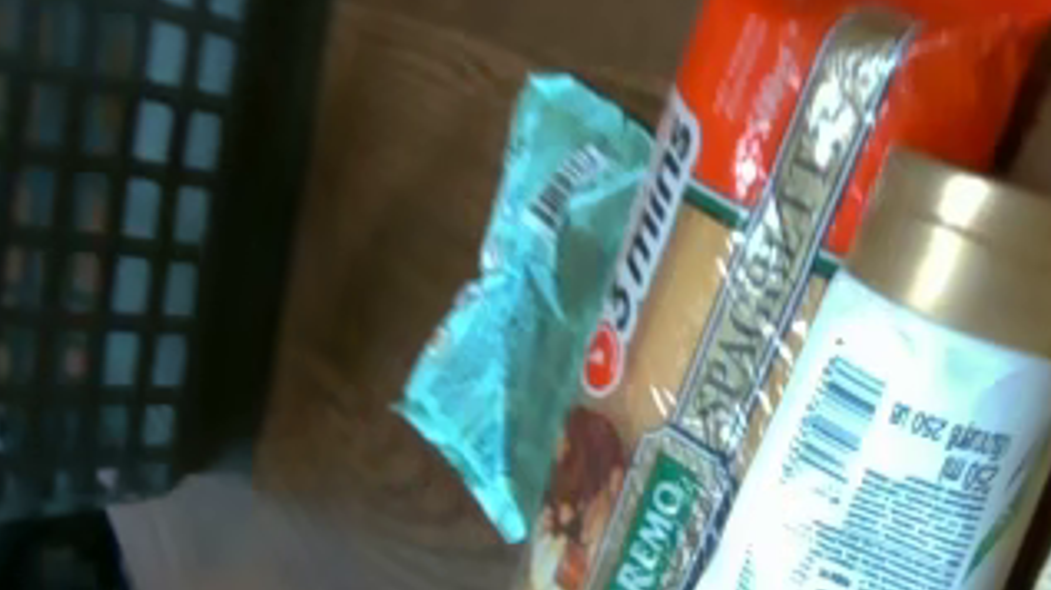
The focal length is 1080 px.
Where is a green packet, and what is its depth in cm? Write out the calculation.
Location: (495, 376)
Edge pixels: (462, 477), (586, 92)
Size in pixels = sqrt((586 - 462)**2 + (477 - 92)**2) = 404 px
True size ~ 12.5 cm
Depth = focal length * true size / size in pixels = 1080 * 12.5 / 404 = 33.4 cm
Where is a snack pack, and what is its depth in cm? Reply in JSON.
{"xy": [863, 41], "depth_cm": 21.7}
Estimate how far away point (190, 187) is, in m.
0.515
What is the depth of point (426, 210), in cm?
44.0
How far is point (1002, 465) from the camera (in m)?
0.191
